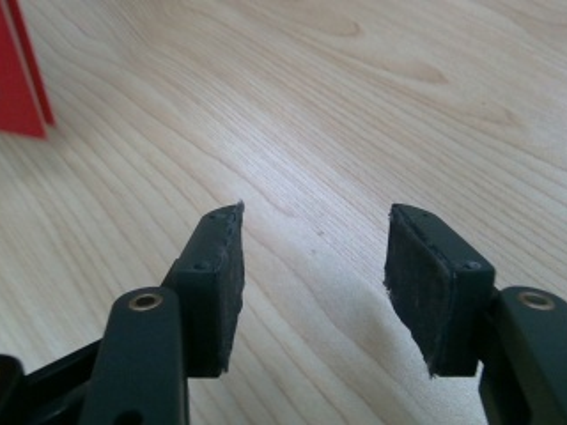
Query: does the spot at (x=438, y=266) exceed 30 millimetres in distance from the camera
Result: Yes.
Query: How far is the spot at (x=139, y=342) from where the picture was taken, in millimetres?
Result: Around 59 millimetres.
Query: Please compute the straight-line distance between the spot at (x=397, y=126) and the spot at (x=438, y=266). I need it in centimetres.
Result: Around 10.5 centimetres.
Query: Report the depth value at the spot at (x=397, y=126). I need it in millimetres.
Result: Around 165 millimetres.
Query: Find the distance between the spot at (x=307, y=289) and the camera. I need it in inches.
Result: Around 5.5 inches.
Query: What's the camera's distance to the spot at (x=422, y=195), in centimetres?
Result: Around 15.0 centimetres.
